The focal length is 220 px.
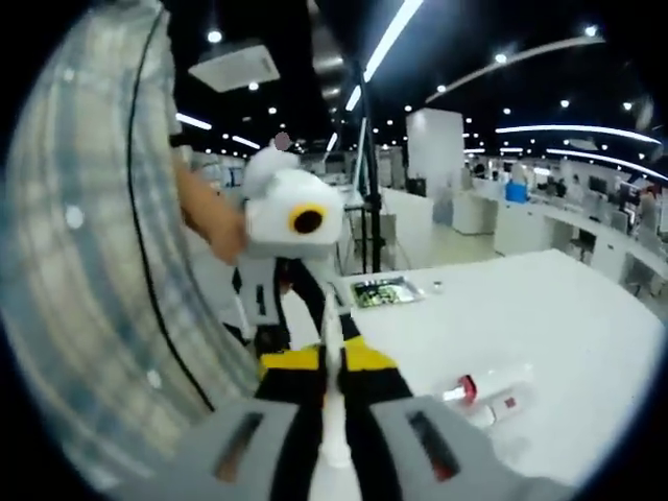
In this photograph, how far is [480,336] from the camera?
0.305 meters

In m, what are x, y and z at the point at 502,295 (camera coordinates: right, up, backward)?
(0.408, -0.114, -0.405)

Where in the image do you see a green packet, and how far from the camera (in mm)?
(382,291), 492 mm

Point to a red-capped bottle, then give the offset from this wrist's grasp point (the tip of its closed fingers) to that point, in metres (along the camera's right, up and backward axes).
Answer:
[459, 394], offset (0.141, -0.121, -0.060)

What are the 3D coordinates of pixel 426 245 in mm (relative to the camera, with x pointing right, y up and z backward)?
(927, 31, -2063)

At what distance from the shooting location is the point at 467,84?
2432 millimetres

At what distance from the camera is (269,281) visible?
0.163 metres

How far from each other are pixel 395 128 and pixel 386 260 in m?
4.363

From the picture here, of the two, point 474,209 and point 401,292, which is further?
point 474,209

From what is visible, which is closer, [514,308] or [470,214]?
[514,308]

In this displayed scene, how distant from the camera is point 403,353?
1.006 feet

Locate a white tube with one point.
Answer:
[503,405]

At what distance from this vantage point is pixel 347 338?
164 mm

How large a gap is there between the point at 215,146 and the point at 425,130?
5129 mm

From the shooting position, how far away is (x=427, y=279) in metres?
0.530

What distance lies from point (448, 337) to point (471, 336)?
4.6 centimetres

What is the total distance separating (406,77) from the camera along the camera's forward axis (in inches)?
108.25

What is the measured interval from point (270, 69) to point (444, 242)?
338.0cm

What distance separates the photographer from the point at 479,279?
0.496 meters

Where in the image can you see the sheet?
[332, 433]

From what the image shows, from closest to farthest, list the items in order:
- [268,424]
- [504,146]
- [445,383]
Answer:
[268,424], [445,383], [504,146]
